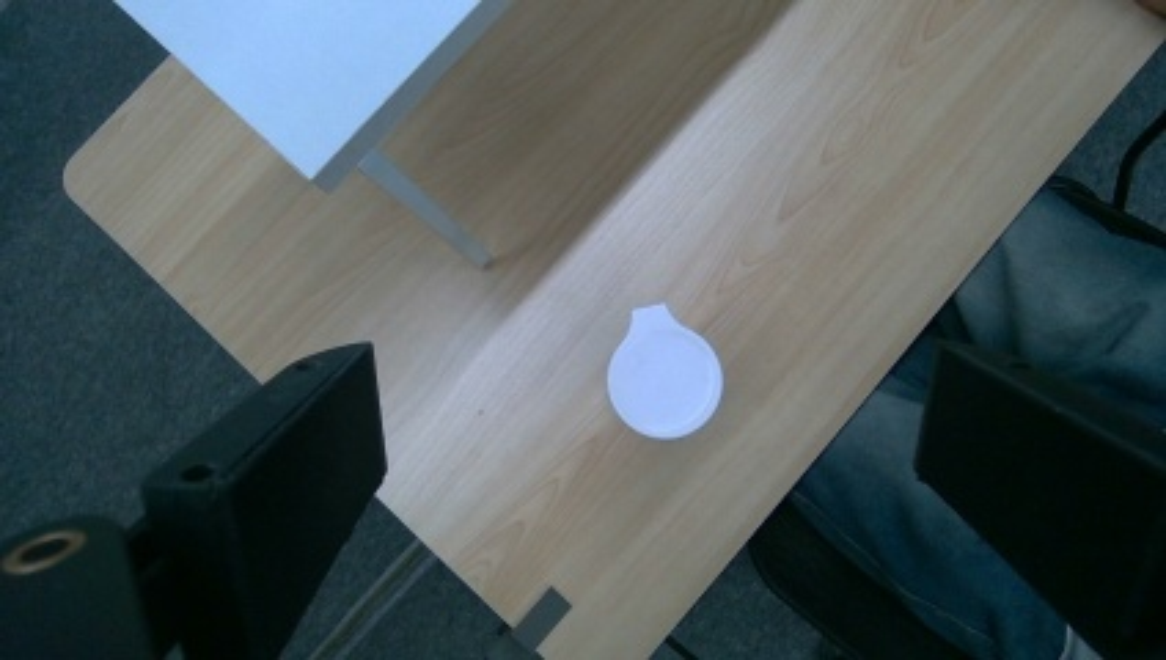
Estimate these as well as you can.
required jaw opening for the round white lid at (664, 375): 6.3 cm
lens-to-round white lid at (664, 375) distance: 32.8 cm
